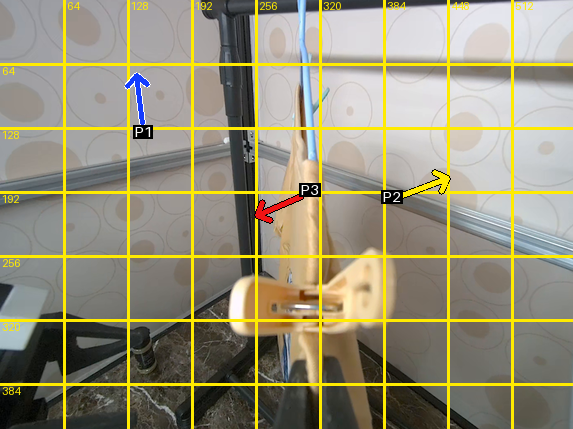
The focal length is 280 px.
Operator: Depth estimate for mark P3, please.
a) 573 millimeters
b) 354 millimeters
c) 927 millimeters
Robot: c)
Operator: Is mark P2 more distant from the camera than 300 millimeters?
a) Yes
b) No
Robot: a)
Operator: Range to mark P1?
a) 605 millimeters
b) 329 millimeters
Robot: a)
